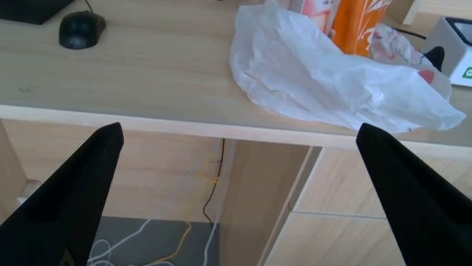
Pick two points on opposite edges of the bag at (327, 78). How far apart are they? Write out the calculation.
Real size ~ 28.1 cm
Opposite edges: (233, 39), (447, 129)
Size in pixels = sqrt((447 - 233)**2 + (129 - 39)**2) = 232 px
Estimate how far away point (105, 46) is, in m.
0.421
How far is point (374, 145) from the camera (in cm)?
12.3
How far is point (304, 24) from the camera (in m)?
0.306
